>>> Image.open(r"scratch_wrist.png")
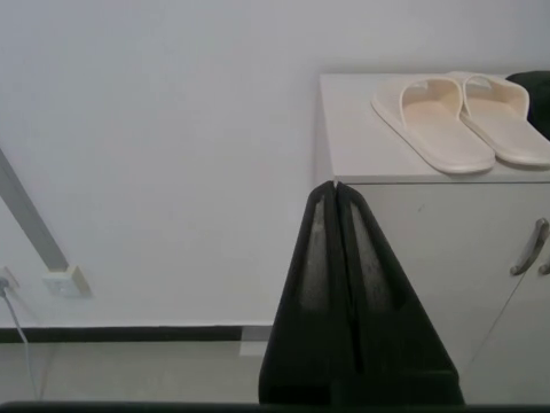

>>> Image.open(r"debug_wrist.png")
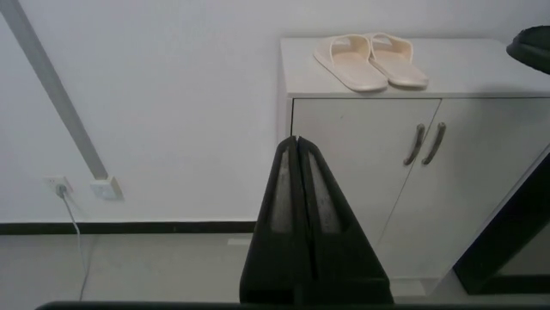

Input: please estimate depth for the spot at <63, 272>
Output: ~933 millimetres
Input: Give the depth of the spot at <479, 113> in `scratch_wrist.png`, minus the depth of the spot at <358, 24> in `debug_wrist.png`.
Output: -227 millimetres
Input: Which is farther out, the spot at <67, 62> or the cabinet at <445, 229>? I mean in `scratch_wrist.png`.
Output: The spot at <67, 62>
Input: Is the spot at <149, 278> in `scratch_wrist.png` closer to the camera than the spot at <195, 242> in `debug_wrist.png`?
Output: Yes
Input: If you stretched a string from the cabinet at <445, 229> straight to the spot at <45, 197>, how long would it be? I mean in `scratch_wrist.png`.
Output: ~678 millimetres
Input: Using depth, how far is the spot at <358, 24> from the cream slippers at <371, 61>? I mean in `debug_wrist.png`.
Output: ~197 millimetres
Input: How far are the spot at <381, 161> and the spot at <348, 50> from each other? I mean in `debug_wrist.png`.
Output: ~205 millimetres
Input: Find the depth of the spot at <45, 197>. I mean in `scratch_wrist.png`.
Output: ~710 millimetres
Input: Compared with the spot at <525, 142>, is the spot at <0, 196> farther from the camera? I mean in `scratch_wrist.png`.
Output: Yes
